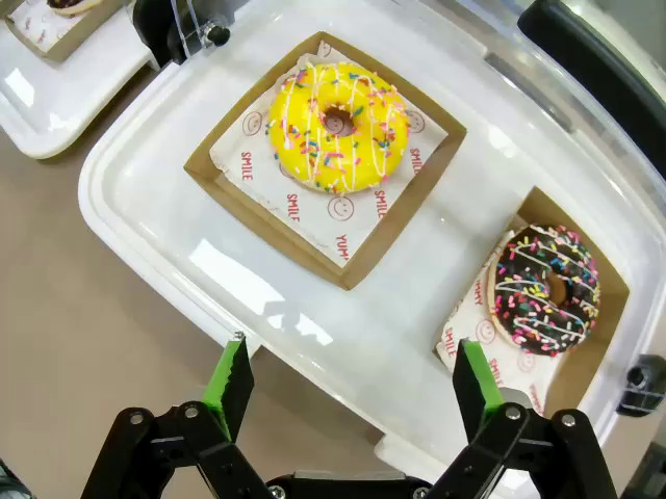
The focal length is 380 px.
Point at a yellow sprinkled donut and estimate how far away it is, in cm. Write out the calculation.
Location: (338, 127)
Edge pixels: (276, 99), (401, 158)
Span in the image = sqrt((401 - 276)^2 + (158 - 99)^2) = 138 px
Real span ≈ 9.0 cm
Distance = focal length * real span / span in the image = 380 * 9.0 / 138 = 24.8 cm
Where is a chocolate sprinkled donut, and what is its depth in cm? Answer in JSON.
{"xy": [546, 289], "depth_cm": 22.6}
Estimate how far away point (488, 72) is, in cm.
27.9
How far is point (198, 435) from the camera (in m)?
0.084
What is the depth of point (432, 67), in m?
0.277
